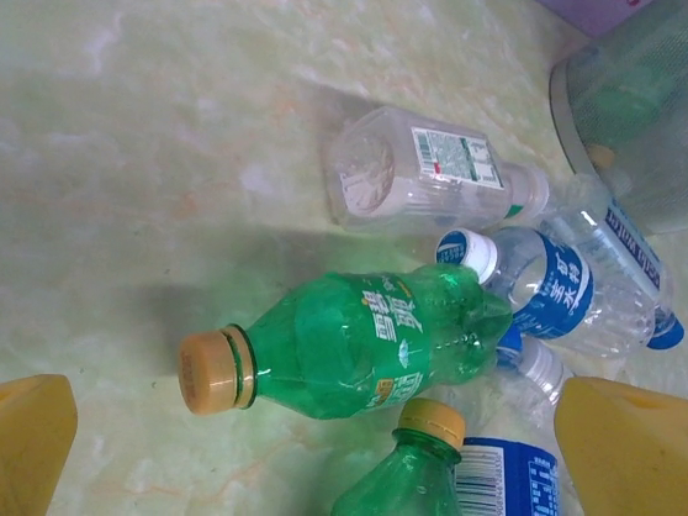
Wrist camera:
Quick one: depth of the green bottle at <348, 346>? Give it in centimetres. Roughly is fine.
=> 19
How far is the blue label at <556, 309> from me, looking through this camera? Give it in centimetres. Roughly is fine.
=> 28
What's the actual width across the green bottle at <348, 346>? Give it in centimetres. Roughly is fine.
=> 6
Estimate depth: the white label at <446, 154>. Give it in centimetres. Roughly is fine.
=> 25
